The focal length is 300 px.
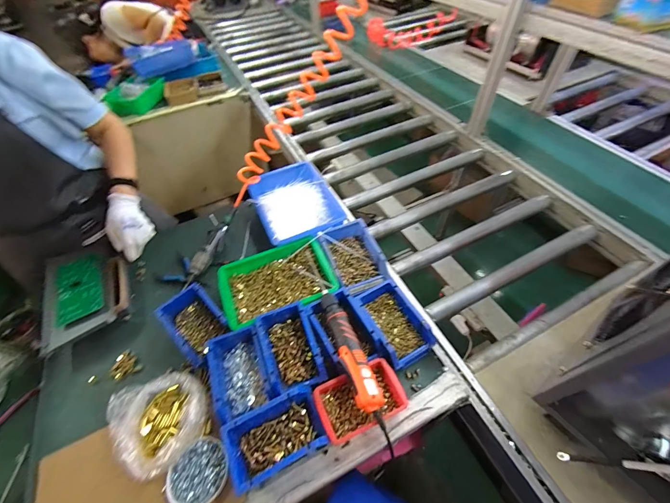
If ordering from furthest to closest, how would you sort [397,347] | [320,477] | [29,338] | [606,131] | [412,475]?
[606,131] > [412,475] > [29,338] > [397,347] > [320,477]

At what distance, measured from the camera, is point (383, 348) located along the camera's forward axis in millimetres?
584

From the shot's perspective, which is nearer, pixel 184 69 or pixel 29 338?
pixel 29 338

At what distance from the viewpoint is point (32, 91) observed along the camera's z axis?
62.5cm

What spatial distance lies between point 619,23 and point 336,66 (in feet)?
4.278

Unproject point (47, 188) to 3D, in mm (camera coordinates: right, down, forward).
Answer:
(-691, -152, 712)

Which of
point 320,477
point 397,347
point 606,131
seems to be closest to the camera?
point 320,477

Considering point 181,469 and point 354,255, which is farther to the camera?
point 354,255

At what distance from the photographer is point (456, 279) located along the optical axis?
1.028 meters

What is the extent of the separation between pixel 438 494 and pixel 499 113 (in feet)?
5.119

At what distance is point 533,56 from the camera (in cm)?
136.0

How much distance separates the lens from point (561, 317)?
69.1cm

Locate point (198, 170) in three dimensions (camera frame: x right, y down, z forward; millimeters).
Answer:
(-750, -447, 1635)

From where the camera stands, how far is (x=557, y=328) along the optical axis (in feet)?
2.175

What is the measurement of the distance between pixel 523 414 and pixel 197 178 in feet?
5.689

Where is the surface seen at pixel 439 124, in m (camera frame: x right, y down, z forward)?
(0.447, -0.542, 1.267)

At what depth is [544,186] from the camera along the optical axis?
977mm

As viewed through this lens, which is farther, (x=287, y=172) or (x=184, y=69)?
(x=184, y=69)

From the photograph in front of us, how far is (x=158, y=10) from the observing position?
1.613 metres

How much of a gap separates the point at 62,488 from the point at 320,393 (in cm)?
46.8

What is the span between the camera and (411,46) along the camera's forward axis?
1.678 m

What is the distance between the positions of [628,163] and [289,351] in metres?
1.285

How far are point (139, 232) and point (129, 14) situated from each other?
1.549 metres
